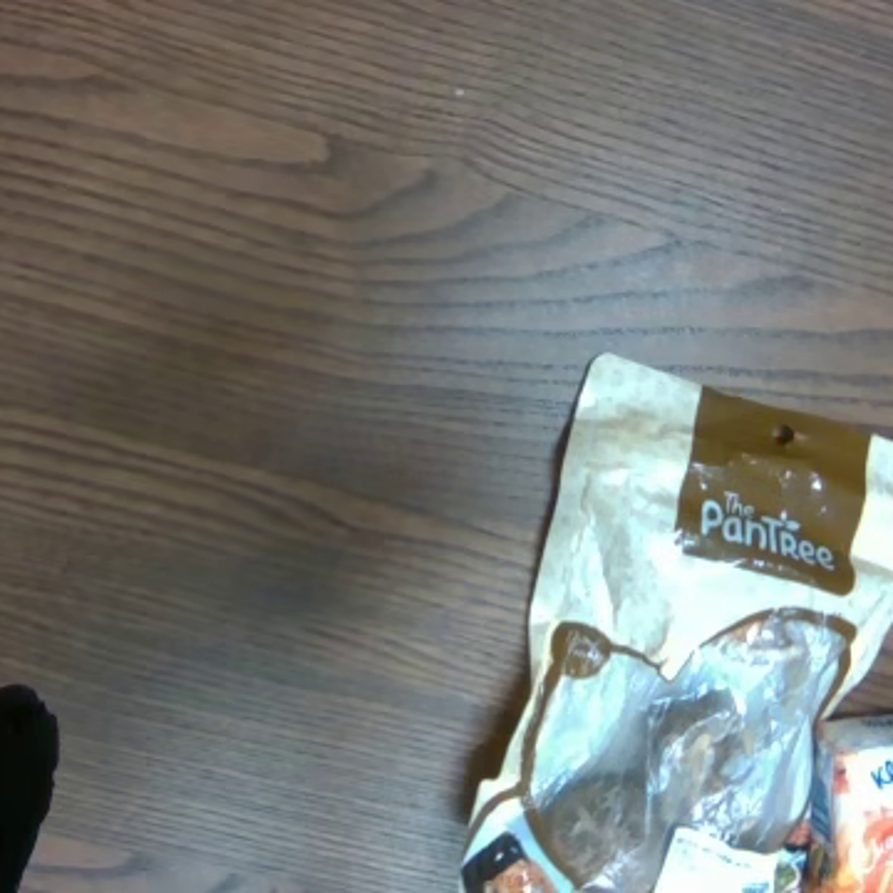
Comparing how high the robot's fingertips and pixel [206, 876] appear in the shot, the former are higher.
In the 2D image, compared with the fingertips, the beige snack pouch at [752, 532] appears higher.
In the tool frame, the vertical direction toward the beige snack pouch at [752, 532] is down.
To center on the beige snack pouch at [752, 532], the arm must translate right.
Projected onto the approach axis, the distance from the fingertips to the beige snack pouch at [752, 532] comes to 6.9 inches.
